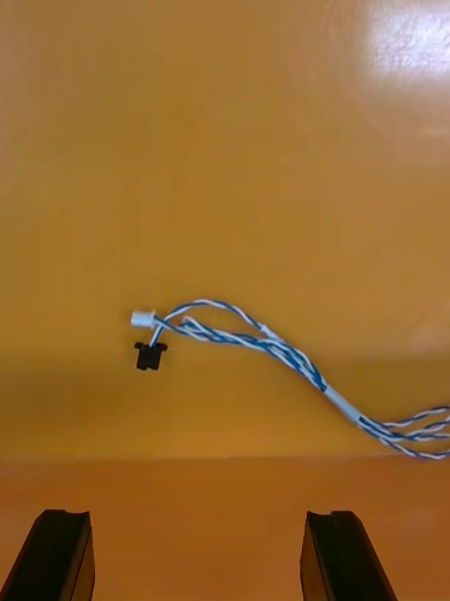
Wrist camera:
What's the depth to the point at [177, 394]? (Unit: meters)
Approx. 0.192 meters
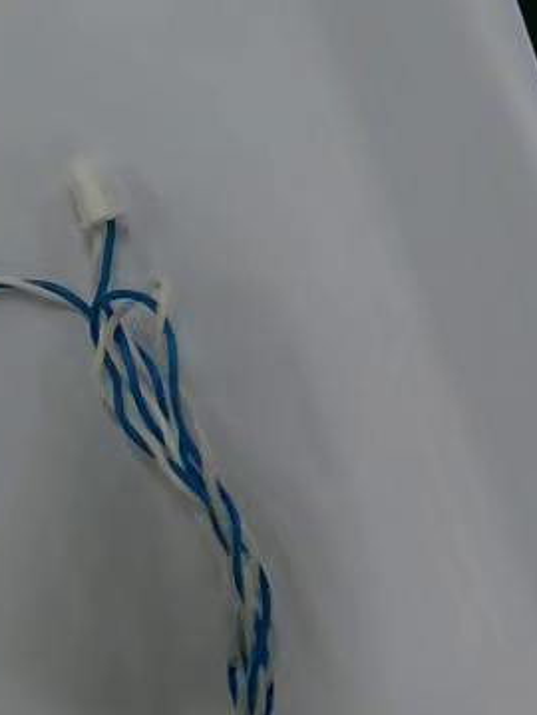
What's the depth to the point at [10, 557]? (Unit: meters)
Approx. 0.107 meters
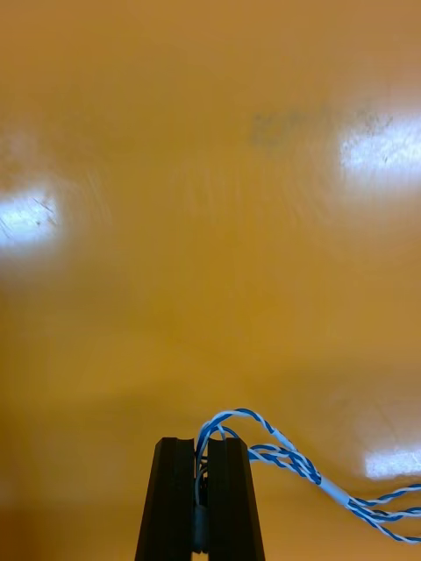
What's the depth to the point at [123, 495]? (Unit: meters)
Approx. 0.158 meters
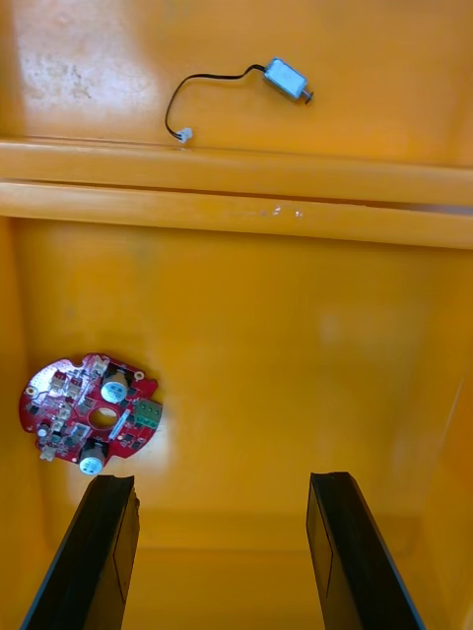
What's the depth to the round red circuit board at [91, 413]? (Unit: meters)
Approx. 0.262 meters
